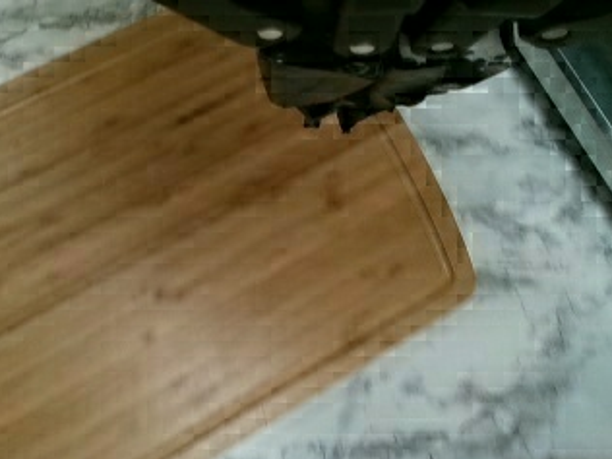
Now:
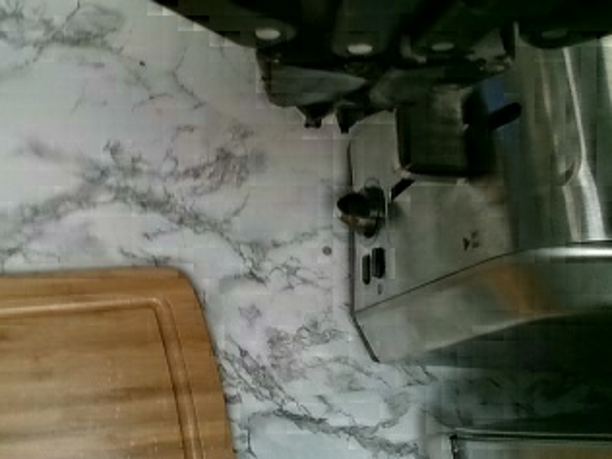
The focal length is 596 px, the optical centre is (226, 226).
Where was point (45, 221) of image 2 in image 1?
out of view
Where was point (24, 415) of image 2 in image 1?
[224, 86]
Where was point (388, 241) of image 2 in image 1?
out of view
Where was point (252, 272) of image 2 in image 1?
out of view
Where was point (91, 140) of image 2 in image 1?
out of view
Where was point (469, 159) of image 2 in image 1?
out of view
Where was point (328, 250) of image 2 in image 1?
out of view
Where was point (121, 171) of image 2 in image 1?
out of view
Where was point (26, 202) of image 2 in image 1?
out of view
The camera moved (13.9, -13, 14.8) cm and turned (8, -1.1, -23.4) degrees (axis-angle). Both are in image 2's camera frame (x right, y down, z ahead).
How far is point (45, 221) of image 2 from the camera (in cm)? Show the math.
In image 1: out of view, so can't triangulate
Depth ≈ 35.6 cm
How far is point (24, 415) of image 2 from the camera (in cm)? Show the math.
In image 1: (224, 86)
Lens distortion: small
Corrected for the turn = (224, 86) rotated by (-8, 1.1, 23.4) degrees = (273, 182)
Parallax in x = 273 - 24 = 249 px
Pixels from centre = 273 - 226 = 47 px
Depth = (focal length · move right - pixels from centre · move ahead) / parallax = (596 · 13.9 - 47 · 14.8) / 249 = (8284.4 - 695.6) / 249 = 7588.8 / 249 = 30.5 cm
